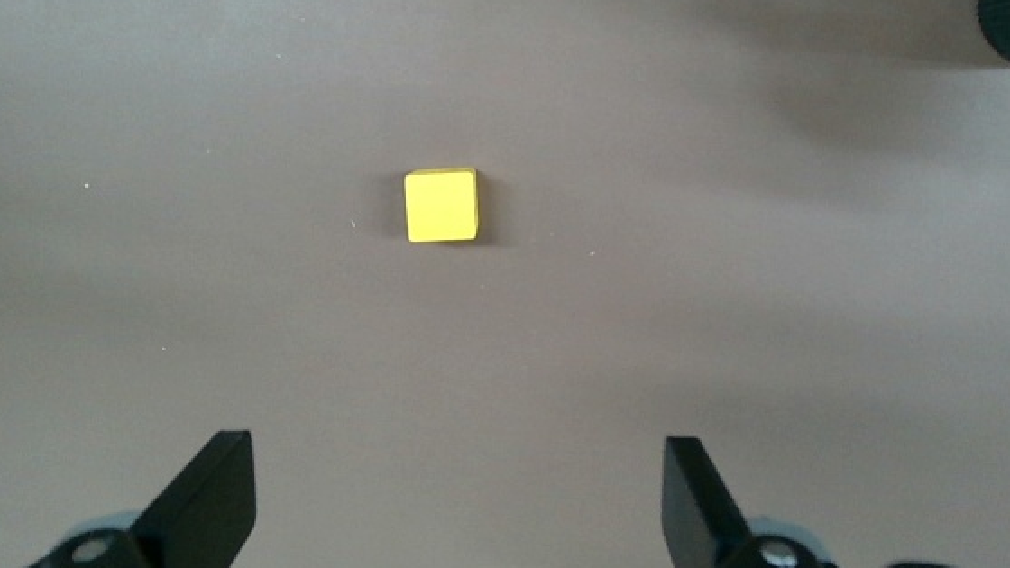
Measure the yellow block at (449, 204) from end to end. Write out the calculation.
True size: about 5.1 cm
Edges: (406, 204), (477, 204)
Size in pixels = 477 - 406 = 71 px
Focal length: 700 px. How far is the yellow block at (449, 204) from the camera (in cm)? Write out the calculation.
Depth = focal length * true size / size in pixels = 700 * 5.1 / 71 = 50.3 cm
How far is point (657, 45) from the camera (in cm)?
53.6
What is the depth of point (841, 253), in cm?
55.0
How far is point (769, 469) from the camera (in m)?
0.57
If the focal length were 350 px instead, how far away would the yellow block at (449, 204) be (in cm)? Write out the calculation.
Depth = focal length * true size / size in pixels = 350 * 5.1 / 71 = 25.1 cm
